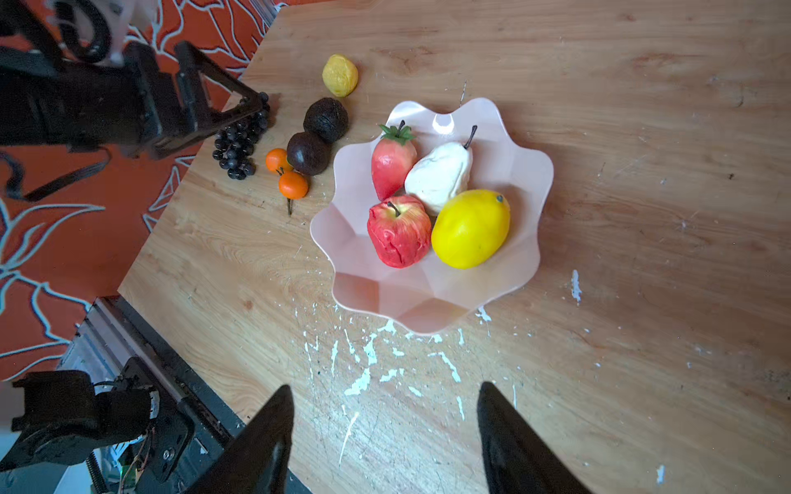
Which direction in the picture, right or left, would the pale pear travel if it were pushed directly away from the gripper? Right
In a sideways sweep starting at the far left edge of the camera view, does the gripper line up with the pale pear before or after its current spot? After
